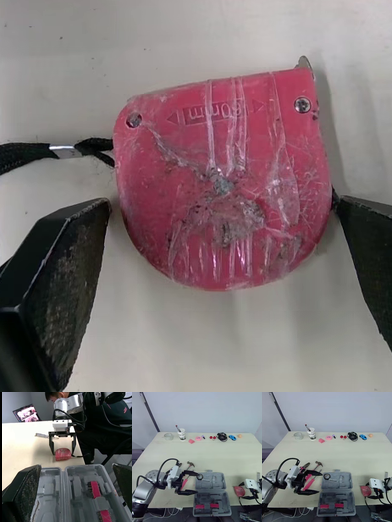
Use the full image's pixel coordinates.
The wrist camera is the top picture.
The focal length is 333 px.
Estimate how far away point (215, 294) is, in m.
0.10
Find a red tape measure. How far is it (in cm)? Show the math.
Location: (222, 202)
Edges: (121, 208), (326, 159)
Size in pixels = sqrt((326 - 121)^2 + (208 - 159)^2) = 211 px
Real size ≈ 5.7 cm
Distance = focal length * real size / size in pixels = 333 * 5.7 / 211 = 9.0 cm
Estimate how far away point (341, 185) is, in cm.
10.1
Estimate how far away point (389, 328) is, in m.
0.07
